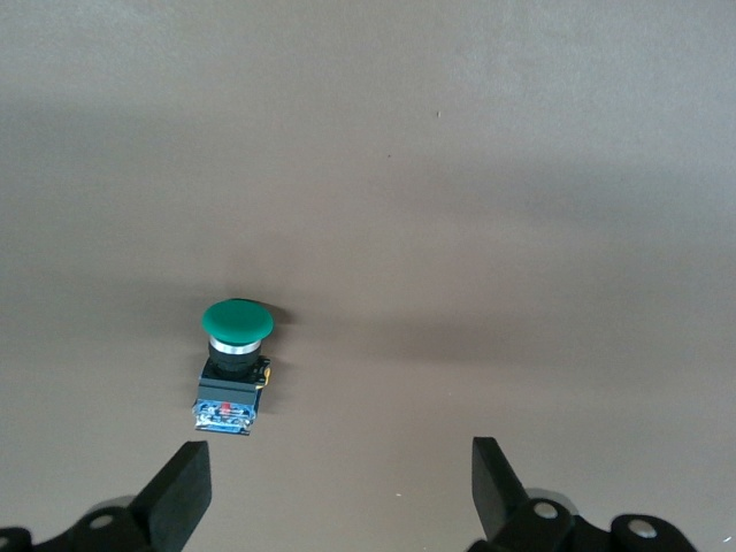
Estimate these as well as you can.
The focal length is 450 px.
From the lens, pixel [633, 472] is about 13.8 inches away.
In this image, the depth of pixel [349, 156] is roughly 9.4 inches.
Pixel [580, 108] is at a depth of 9.4 inches.
